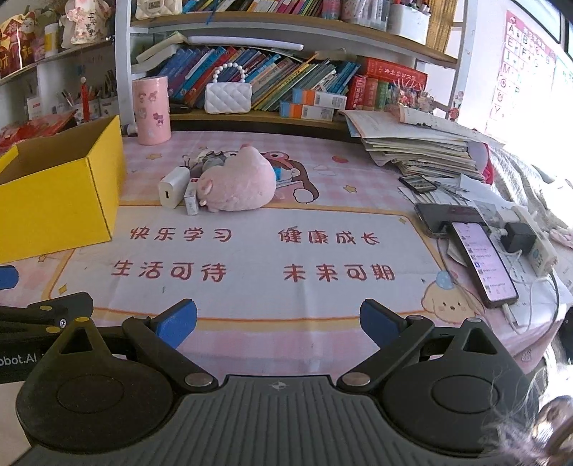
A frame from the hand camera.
Query: What's the distance to the white charger at (174, 186) from the camera position?
Result: approximately 346 mm
Query: What distance is there between the small white-and-red box at (192, 200) and the spot at pixel (125, 131)?
Result: approximately 466 mm
Query: camera to the pink plush pig at (238, 184) distance pls
Result: approximately 333 mm
Query: How far is the small white-and-red box at (192, 200) from where the picture was taken?
Result: approximately 342 mm
Query: Tell me how far into the scene the pink cylinder at (151, 110) sits, measured from the camera.
Result: approximately 510 mm
Query: Does the camera see the spot at pixel (389, 318) from a shorter distance than the white quilted purse at (228, 94)?
Result: yes
Query: Which is nearer to the camera, would you say: the spot at pixel (125, 131) or the spot at pixel (415, 124)?
Result: the spot at pixel (415, 124)
Query: How far is the spot at pixel (328, 174) from where the picture was taken?
Result: approximately 495 mm
